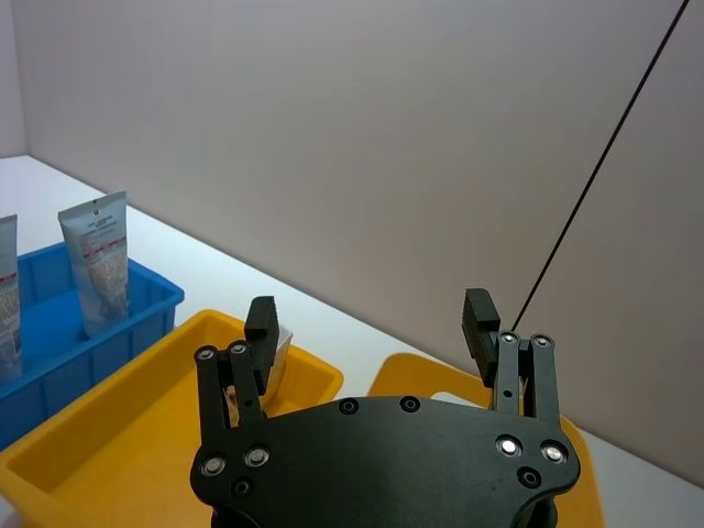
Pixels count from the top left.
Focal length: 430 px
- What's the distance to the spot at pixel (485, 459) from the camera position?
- ~4.1 inches
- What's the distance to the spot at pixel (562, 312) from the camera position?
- ~20.5 inches
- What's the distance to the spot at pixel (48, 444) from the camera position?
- ~12.9 inches
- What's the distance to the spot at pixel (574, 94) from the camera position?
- ~16.4 inches
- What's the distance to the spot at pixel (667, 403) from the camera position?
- ~19.8 inches
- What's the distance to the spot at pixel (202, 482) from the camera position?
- ~4.2 inches
